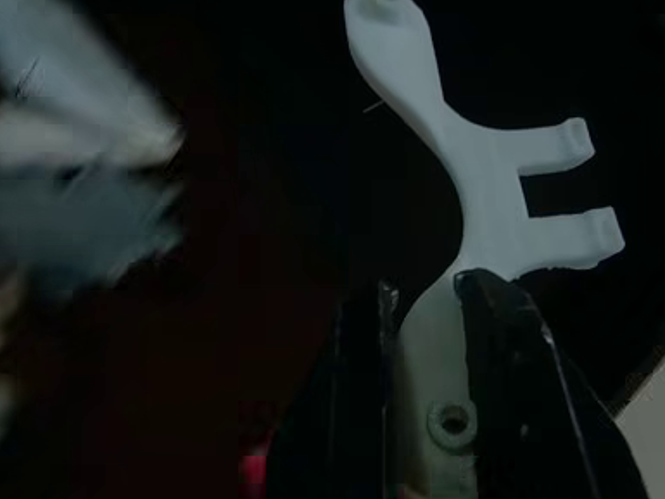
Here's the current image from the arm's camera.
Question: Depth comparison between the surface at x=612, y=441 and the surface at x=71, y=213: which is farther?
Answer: the surface at x=71, y=213

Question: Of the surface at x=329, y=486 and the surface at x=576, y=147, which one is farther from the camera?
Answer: the surface at x=576, y=147

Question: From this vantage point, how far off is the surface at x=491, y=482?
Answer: 8.2 centimetres

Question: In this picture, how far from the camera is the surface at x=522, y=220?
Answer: 12.0 centimetres

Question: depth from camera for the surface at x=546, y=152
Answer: 12.8 centimetres

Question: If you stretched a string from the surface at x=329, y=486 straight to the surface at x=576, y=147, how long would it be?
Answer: 8.6 centimetres

